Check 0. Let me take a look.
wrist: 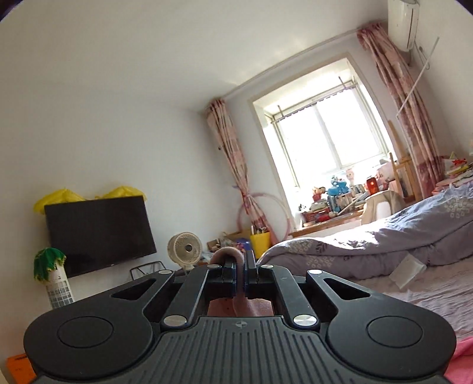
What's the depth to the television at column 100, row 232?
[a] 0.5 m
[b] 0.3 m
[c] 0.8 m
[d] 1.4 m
[d]

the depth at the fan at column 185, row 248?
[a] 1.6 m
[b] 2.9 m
[a]

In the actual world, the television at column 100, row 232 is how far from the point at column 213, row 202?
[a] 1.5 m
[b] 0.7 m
[a]

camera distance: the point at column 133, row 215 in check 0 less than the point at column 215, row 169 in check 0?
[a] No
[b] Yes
[b]

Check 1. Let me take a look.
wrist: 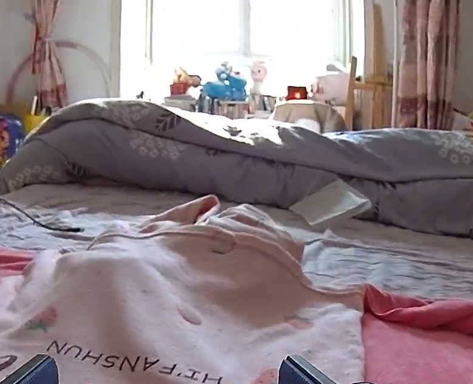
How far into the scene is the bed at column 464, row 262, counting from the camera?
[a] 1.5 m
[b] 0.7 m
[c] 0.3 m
[b]

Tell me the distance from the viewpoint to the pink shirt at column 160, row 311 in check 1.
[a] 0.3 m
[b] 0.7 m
[a]

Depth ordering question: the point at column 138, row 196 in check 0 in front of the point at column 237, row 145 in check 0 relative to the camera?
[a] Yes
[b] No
[a]

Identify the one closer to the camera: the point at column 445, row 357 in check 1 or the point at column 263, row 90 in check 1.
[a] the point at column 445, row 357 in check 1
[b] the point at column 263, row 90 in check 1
[a]

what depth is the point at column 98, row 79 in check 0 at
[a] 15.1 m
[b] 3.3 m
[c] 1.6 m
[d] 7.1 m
[c]

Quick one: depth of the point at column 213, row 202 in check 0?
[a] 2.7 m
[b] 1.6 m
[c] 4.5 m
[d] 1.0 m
[a]

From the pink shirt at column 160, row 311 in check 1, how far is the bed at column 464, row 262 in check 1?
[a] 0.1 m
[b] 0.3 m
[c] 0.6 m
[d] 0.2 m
[c]

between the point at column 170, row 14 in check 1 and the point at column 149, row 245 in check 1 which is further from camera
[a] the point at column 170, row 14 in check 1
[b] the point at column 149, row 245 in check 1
[a]

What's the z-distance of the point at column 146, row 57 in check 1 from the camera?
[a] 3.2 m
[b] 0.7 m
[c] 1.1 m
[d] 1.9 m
[a]

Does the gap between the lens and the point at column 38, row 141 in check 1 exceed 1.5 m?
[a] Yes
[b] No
[b]

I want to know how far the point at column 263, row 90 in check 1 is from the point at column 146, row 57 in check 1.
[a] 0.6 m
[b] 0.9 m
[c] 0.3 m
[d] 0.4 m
[b]

